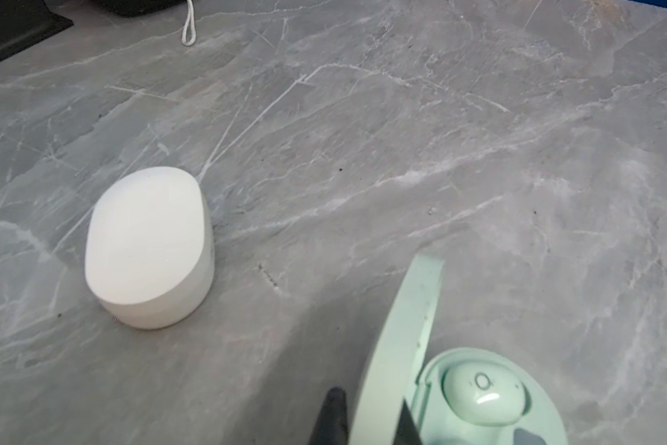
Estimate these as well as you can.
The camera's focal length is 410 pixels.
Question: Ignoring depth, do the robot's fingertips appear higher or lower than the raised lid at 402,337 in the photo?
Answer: The robot's fingertips are lower in the photo.

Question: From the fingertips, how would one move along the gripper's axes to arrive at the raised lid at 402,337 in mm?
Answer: About 9 mm to the right, 22 mm up and 0 mm back.

